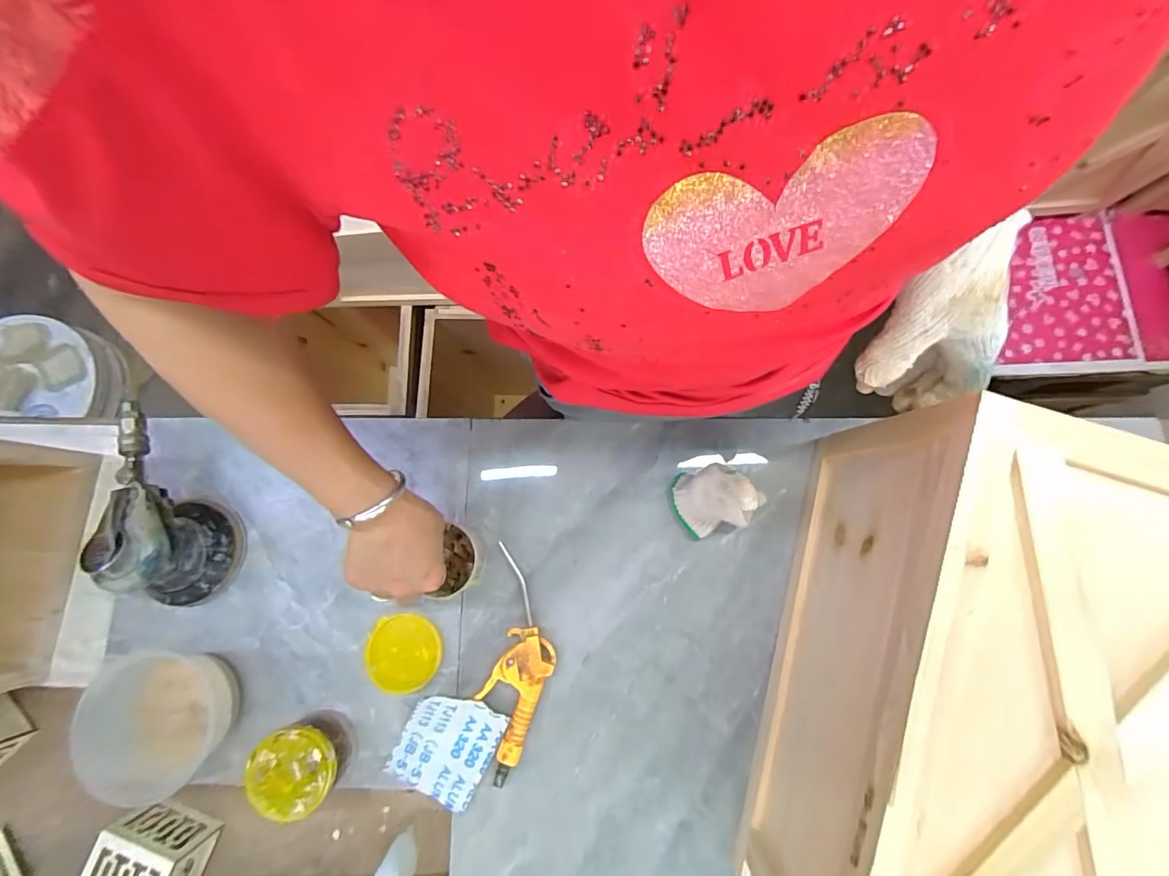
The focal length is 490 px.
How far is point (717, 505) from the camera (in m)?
0.468
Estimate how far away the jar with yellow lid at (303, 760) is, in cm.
49.4
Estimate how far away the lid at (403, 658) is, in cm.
54.1
